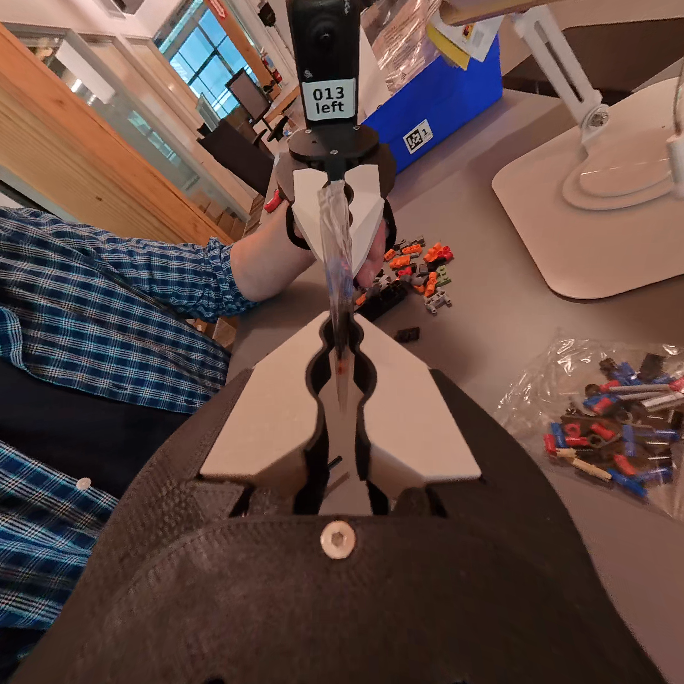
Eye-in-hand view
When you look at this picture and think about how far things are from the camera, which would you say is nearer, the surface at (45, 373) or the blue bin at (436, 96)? surface at (45, 373)
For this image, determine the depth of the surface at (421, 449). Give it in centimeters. 6.9
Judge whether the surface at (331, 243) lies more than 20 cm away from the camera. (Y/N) N
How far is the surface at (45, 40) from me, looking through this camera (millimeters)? 2770
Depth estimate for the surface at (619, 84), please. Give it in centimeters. 30.9
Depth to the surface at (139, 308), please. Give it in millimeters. 394
